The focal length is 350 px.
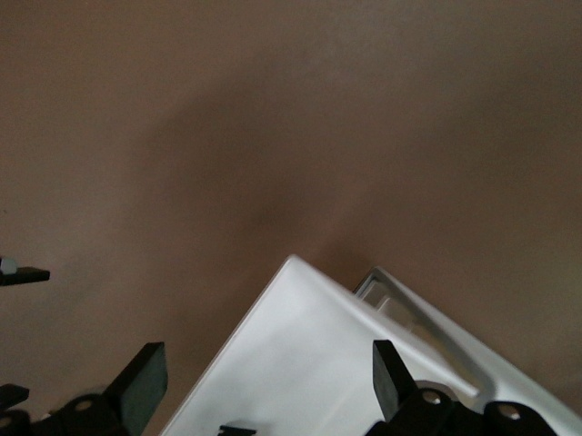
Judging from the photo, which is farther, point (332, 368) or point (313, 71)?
point (313, 71)

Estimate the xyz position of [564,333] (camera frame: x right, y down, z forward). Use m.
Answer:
(0.425, 0.179, 0.546)

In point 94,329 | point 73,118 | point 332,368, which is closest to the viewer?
point 332,368

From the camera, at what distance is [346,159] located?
47.5cm

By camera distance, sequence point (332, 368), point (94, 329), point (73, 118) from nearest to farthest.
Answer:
point (332, 368)
point (73, 118)
point (94, 329)

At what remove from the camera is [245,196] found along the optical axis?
18.64 inches

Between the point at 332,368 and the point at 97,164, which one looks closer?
the point at 332,368

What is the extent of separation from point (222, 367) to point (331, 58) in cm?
38.2

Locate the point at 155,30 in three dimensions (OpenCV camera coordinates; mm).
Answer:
(-169, -234, 431)

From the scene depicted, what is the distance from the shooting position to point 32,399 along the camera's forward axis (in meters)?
0.504

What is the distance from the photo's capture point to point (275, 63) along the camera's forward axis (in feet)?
1.467

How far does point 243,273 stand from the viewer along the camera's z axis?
490 mm

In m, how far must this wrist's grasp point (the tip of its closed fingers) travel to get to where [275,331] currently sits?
0.124

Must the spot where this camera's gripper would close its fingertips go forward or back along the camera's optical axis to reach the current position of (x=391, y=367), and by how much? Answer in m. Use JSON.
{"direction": "back", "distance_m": 0.040}

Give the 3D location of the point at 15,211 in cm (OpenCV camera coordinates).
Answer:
(-36.2, -1.1, 45.5)

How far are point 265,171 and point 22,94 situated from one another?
0.315 meters

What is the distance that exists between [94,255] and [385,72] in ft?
1.504

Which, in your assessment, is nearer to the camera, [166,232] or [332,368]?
[332,368]

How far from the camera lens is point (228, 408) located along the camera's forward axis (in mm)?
296

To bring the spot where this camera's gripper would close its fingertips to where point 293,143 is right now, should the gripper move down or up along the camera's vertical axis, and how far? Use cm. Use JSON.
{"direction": "up", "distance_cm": 16.1}

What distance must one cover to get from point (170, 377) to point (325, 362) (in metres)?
0.319

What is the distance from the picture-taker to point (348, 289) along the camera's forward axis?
1.661ft

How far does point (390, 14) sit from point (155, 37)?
11.72 inches

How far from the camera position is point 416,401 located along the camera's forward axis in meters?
0.103

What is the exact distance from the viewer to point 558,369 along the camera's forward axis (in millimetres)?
557

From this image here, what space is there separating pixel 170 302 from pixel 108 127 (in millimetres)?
247

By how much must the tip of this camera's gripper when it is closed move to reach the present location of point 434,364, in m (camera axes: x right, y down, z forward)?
(0.113, 0.046, 0.090)
